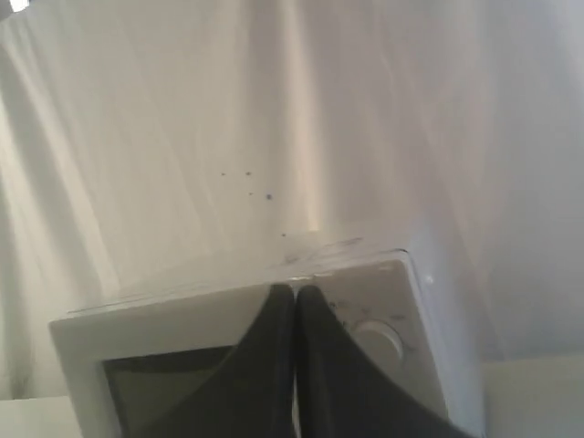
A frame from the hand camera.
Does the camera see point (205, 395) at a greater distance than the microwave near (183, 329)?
no
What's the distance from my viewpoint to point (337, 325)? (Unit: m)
0.095 m, roughly.
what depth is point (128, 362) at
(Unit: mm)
The depth is 506 mm.
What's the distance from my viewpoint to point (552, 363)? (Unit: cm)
66.2 cm, roughly.
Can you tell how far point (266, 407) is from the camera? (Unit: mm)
Estimated at 65 mm.
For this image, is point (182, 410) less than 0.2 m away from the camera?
yes
